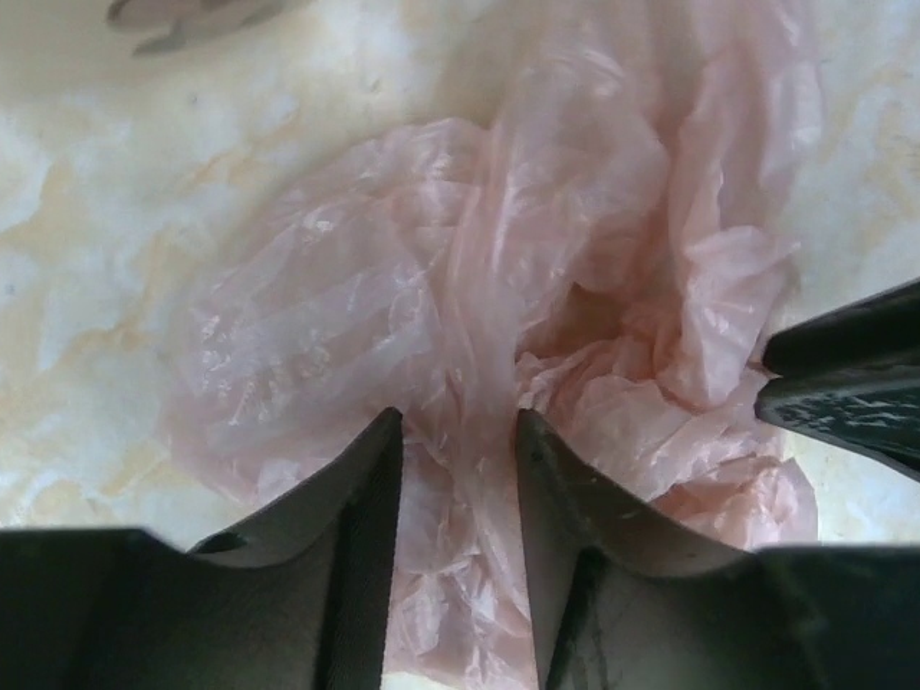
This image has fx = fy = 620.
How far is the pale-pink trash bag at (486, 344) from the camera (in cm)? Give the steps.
Physical span: about 13.5 cm
Opposite edges: (178, 344), (756, 344)
Apparent span = 756 - 178 = 578 px
Depth = focal length * physical span / apparent span = 620 * 13.5 / 578 = 14.5 cm
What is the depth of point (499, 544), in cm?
16.6
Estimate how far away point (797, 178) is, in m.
0.205
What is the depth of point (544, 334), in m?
0.169
